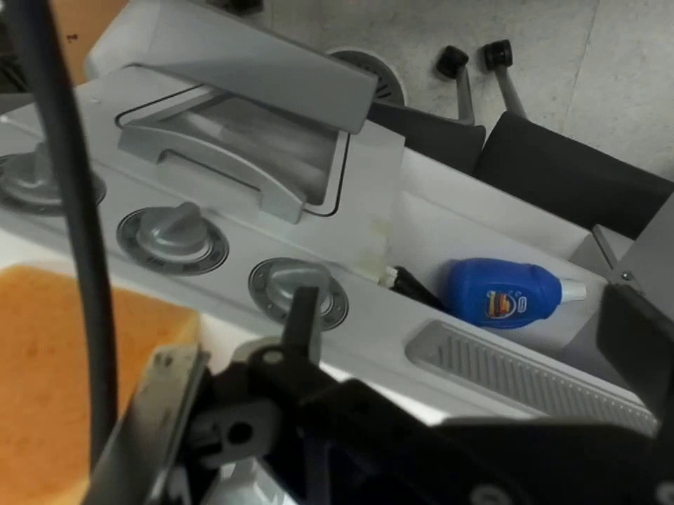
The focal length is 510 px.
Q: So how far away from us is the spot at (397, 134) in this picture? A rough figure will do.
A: around 58 centimeters
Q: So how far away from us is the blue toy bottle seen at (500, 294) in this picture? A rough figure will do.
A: around 47 centimeters
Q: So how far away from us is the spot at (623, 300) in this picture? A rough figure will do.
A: around 14 centimeters
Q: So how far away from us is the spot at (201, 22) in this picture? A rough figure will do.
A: around 43 centimeters
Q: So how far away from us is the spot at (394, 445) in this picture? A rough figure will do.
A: around 8 centimeters
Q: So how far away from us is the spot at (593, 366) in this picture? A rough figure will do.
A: around 46 centimeters
